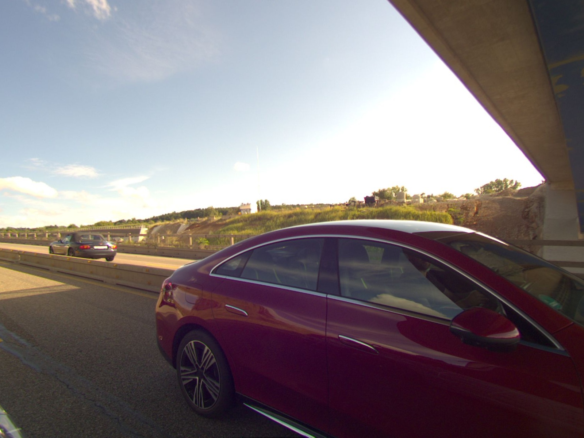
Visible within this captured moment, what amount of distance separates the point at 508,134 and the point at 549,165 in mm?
13984

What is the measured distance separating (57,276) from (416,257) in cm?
1058

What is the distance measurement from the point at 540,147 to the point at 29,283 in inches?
1152

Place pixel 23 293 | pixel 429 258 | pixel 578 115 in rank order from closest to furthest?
pixel 429 258, pixel 23 293, pixel 578 115

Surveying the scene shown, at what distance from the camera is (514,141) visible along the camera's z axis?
23270 millimetres

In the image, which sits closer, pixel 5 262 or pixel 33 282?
pixel 33 282

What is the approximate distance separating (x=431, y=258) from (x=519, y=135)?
23.1 meters

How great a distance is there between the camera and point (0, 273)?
36.6ft

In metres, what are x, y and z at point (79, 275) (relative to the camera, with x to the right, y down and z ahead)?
(-5.92, 1.52, 9.82)

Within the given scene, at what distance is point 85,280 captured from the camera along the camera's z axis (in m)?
9.38

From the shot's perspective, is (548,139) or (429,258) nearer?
(429,258)

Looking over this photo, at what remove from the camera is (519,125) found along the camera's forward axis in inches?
790

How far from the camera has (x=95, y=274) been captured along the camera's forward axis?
9452 mm

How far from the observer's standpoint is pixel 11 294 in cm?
750

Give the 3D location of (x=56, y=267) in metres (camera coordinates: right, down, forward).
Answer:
(-7.59, 1.52, 11.31)

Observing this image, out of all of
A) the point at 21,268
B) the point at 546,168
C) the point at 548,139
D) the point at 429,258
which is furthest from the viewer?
the point at 546,168

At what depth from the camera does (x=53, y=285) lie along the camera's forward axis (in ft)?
27.8

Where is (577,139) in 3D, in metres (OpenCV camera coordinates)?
(14.11, -3.84, 18.85)

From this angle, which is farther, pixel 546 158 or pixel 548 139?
pixel 546 158

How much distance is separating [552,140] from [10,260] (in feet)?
97.6

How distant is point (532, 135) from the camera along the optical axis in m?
22.1

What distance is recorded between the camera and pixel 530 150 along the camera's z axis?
26226mm

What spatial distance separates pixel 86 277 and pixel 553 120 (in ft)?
72.6
